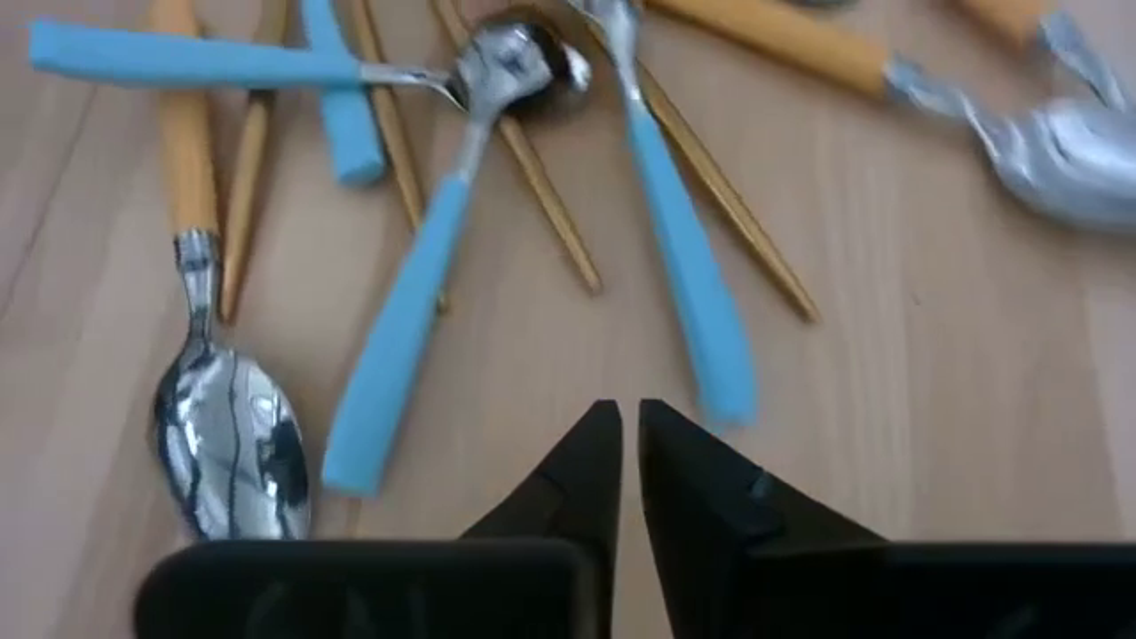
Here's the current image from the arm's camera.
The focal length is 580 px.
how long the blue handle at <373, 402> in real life 8.7 centimeters
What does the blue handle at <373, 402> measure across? 1.4 centimeters
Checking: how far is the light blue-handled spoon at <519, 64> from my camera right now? 17.2 centimeters
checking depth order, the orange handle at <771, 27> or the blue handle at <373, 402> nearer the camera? the blue handle
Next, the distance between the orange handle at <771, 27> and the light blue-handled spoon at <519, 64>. 7.8 centimeters
